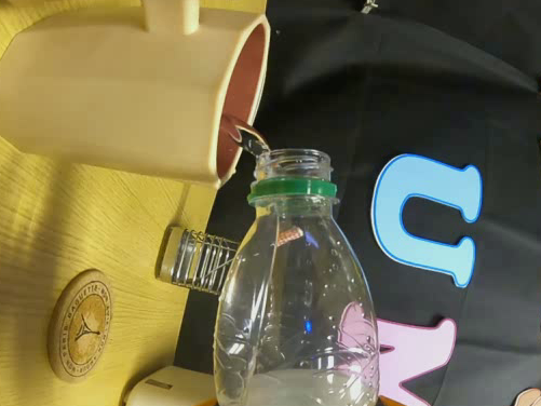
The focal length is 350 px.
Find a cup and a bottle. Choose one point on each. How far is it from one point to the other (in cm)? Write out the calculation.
Cup: at (134, 95), depth ≈ 9.7 cm
Bottle: at (295, 361), depth ≈ 10.2 cm
Offset across the image ≈ 11.1 cm
Depth offset = 10.2 - 9.7 = 0.5 cm
Total distance = sqrt(offset across the image^2 + depth offset^2) = sqrt(11.1^2 + 0.5^2) = 11.1 cm
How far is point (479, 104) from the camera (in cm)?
90.2
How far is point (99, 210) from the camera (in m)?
0.237
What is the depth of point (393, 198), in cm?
77.5
